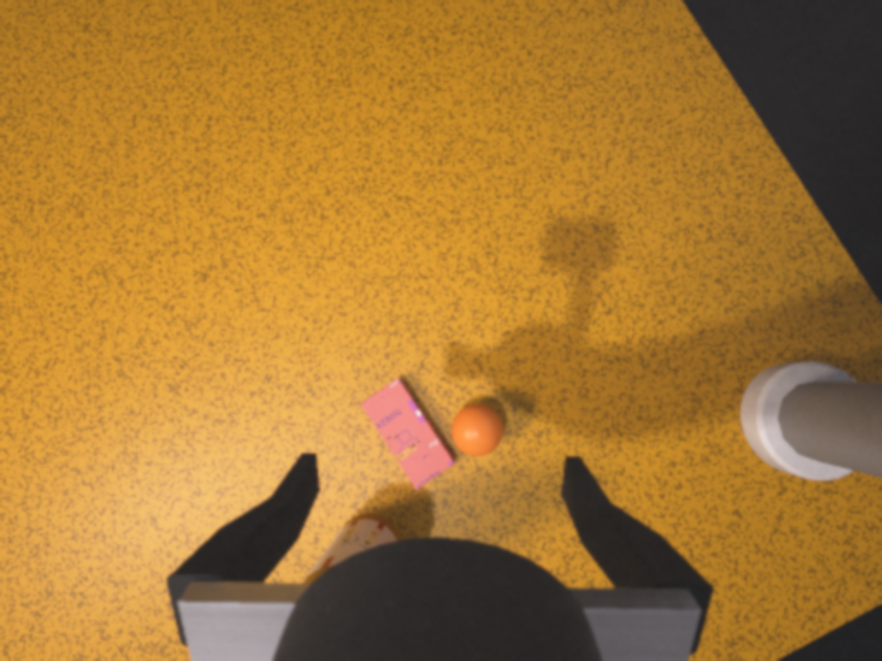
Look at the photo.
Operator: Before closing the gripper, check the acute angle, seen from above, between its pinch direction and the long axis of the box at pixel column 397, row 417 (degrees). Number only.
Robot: 55
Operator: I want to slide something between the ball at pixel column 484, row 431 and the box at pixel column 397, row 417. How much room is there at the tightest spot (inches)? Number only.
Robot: 0.4
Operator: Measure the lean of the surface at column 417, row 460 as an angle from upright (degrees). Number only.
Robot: 90
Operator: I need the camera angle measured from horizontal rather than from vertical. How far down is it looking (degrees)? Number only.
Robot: 83
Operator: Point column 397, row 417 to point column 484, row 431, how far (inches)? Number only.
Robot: 2.9
